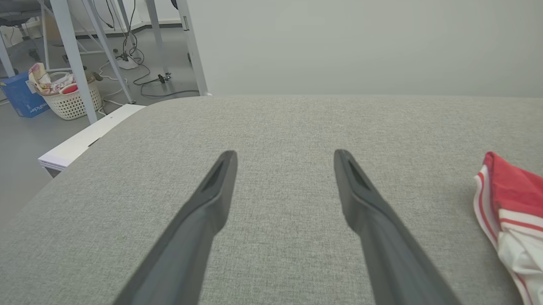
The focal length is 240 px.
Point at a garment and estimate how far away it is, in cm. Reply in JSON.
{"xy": [535, 213], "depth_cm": 17.1}
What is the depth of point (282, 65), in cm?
64.5
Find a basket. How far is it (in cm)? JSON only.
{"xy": [66, 104], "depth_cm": 118.6}
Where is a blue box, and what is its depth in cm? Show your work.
Position in the image: (28, 104)
Edge pixels: (12, 76), (35, 115)
Span in pixels = √((35 - 12)² + (115 - 76)²) = 45 px
Real span ≈ 21.8 cm
Distance from the camera = focal length · real span / span in pixels = 240 · 21.8 / 45 = 116.3 cm
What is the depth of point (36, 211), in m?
0.258
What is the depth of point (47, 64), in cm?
186.1
